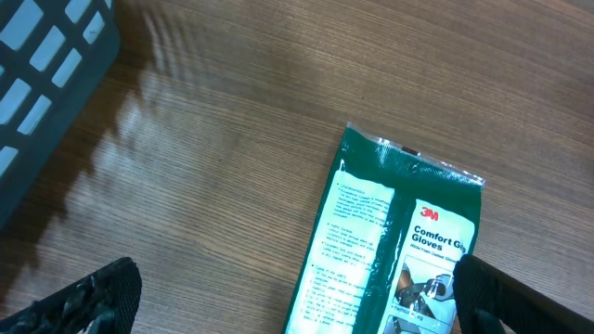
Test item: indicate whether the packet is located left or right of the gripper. right
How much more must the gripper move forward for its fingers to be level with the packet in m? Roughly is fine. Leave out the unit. 0.13
